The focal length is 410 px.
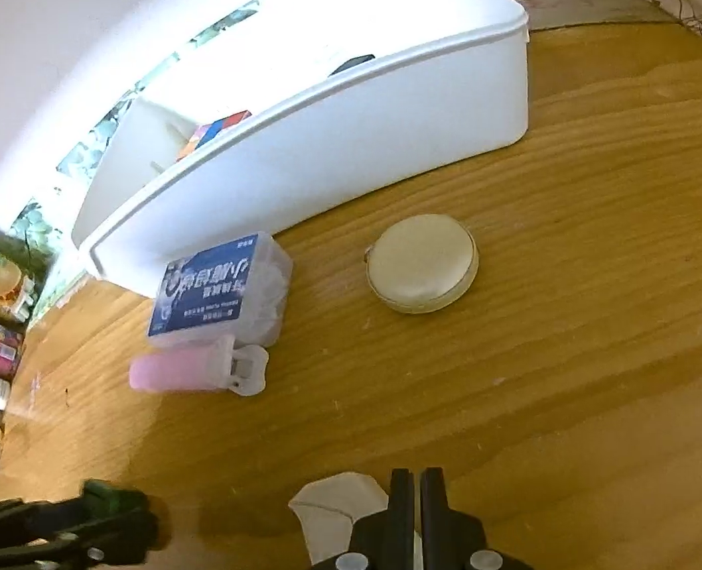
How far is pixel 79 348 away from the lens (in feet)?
1.120

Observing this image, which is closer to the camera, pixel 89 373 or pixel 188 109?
pixel 89 373

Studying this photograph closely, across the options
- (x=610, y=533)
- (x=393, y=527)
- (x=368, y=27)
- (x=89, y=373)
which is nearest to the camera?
(x=393, y=527)

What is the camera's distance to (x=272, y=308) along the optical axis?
22.0 centimetres

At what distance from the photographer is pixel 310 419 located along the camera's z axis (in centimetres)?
19.1

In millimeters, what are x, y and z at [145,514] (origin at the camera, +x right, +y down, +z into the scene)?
(-103, 100, 154)

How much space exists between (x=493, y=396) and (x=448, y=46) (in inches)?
6.29

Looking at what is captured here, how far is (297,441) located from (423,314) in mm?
87

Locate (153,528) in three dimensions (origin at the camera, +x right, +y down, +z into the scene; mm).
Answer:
(-99, 106, 152)

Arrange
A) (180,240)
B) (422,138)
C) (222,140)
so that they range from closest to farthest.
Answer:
1. (222,140)
2. (422,138)
3. (180,240)

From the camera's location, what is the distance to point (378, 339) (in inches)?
7.71

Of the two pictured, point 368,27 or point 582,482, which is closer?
point 582,482

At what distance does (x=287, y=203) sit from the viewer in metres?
0.241

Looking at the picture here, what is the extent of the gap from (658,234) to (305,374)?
19.4cm

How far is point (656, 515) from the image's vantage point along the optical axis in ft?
0.343

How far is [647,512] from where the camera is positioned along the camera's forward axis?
107 millimetres

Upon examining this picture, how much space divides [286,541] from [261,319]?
112 millimetres

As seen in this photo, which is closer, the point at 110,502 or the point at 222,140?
the point at 110,502

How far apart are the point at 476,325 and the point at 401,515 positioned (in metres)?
0.109

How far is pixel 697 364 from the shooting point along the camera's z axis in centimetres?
12.5

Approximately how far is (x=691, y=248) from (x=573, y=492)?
0.134 m

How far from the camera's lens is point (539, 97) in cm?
24.1

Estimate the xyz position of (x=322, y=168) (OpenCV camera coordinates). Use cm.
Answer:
(-1.7, -6.6, 22.2)
